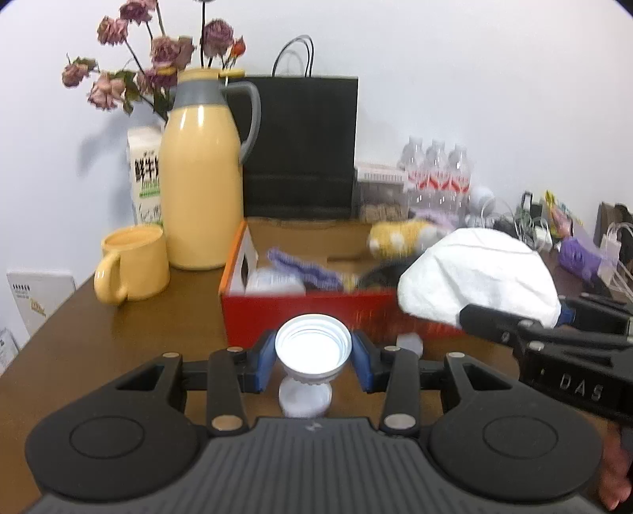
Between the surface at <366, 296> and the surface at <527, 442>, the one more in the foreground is the surface at <527, 442>.
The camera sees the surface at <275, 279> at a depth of 31.7 centimetres.
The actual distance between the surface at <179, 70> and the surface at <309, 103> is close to 24.9 centimetres.
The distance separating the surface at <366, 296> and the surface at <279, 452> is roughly 21.5 centimetres.
